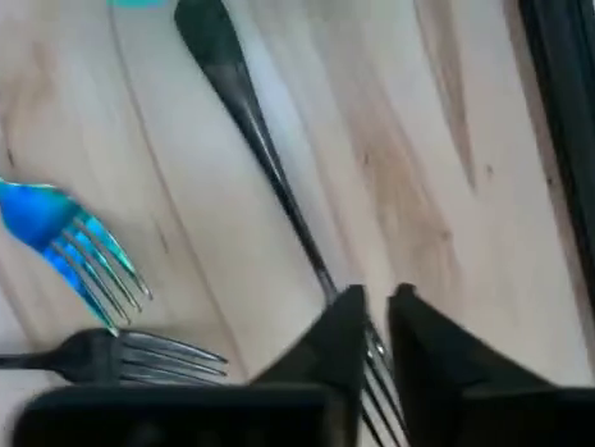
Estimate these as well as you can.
Tell me how much farther the gripper must advance to line up with the dark fork located at (269, 168).

In the gripper's forward direction, the gap from the tips to the dark fork located at (269, 168) measures 7.7 cm.

pointing line of jaws within 3 cm of the dark fork located at (269, 168)
Reply YES or NO.

NO

